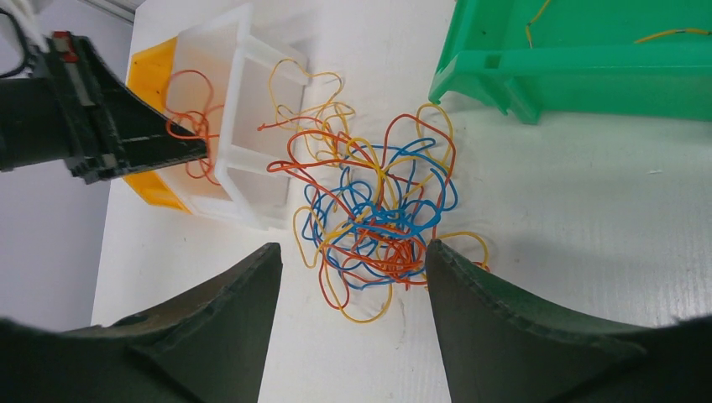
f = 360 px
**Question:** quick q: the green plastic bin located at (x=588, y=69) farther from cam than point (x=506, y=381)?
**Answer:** yes

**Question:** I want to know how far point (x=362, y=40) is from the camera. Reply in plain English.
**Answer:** Its depth is about 318 millimeters.

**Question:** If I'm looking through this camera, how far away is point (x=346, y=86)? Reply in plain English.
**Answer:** Maybe 321 millimeters.

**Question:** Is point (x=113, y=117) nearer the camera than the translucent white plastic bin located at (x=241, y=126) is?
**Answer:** yes

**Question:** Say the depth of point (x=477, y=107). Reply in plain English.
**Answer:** 244 millimeters or so.

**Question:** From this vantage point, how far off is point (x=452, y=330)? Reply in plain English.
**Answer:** It's roughly 110 millimeters from the lens.

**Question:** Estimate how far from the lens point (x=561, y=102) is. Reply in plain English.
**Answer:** Close to 195 millimeters.

